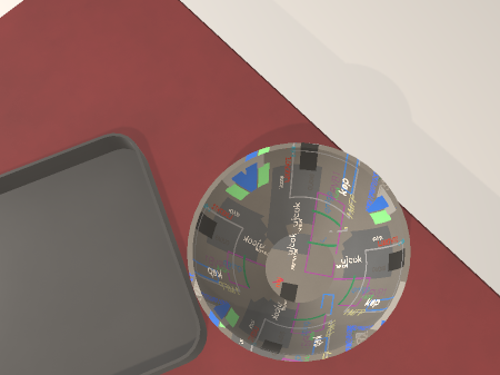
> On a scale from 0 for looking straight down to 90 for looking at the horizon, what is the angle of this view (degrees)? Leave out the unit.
20
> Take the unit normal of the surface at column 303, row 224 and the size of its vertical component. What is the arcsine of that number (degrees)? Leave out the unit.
41
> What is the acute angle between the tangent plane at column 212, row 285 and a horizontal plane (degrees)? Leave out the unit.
66
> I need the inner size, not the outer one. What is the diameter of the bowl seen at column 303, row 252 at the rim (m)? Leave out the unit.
0.130
